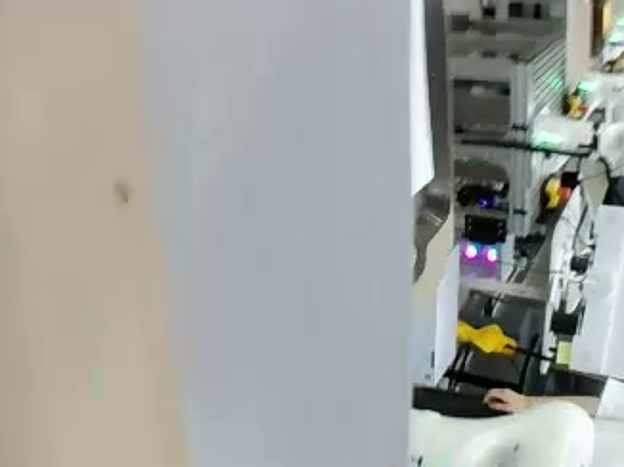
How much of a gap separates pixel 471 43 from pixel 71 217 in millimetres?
2449

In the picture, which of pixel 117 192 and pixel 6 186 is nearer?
pixel 6 186

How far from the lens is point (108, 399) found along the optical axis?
1.343ft

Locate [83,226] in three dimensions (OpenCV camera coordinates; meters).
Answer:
(-0.130, -0.006, 0.379)

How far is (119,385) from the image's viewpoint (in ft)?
1.366

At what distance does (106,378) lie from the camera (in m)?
0.405

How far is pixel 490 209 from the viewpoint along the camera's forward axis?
2367 mm

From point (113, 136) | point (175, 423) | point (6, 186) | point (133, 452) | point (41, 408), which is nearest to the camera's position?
point (6, 186)

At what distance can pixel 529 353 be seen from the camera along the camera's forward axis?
8.452 feet

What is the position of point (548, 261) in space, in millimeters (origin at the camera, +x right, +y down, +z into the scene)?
(899, 96, 2529)

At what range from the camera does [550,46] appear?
7.544 ft

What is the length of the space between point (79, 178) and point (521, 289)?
7.721 ft

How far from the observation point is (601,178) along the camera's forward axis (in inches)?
101.27

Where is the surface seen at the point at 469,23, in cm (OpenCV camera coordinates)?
(70.6, -97.9, 303.6)

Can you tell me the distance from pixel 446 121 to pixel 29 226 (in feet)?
1.877

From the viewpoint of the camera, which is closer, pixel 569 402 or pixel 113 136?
pixel 113 136

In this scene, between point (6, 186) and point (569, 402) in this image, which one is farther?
point (569, 402)

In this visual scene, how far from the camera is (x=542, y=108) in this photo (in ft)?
7.493

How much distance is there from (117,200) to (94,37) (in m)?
0.096

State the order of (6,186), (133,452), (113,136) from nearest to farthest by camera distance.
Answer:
1. (6,186)
2. (113,136)
3. (133,452)

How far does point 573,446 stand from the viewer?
0.860m

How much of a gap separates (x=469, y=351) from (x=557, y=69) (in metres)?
1.189

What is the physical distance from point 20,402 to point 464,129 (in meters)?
2.577
